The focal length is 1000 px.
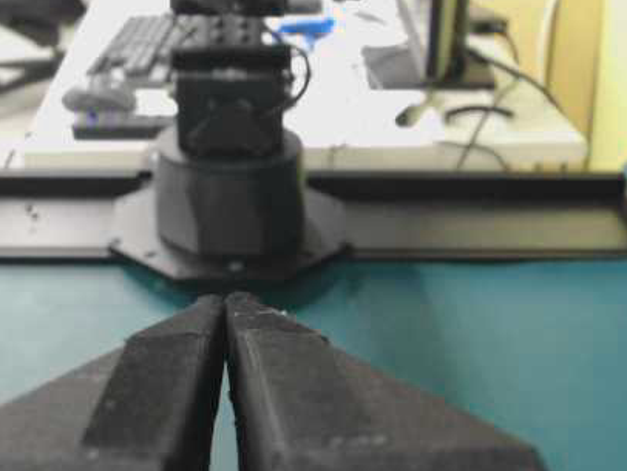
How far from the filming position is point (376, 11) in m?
1.419

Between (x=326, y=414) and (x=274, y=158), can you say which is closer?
(x=326, y=414)

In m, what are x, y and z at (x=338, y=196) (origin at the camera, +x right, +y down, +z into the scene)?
(0.019, -0.030, 0.781)

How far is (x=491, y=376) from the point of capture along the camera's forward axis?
56.3 centimetres

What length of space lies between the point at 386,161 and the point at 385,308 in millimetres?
371

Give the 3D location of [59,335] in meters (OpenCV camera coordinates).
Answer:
(-0.152, 0.060, 0.590)

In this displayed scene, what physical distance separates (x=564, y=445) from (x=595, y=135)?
116.8 cm

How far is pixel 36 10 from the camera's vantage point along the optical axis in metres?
2.747

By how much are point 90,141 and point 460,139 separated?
0.362m

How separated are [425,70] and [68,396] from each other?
102.3cm

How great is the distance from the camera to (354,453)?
89mm

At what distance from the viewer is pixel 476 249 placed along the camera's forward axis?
69.8 centimetres

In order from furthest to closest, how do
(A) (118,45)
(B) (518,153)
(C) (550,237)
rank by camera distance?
1. (A) (118,45)
2. (B) (518,153)
3. (C) (550,237)

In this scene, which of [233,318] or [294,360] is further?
[233,318]

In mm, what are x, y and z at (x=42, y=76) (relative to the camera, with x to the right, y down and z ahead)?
(-862, -508, 3179)

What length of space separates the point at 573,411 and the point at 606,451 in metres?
0.035

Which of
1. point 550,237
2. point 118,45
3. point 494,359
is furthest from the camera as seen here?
point 118,45

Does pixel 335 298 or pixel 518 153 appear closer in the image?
pixel 335 298

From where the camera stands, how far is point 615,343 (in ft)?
1.971

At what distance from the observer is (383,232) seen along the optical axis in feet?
2.363

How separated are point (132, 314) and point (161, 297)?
28 millimetres

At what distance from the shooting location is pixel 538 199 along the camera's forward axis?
2.572ft

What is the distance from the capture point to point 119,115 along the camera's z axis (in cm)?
101.9
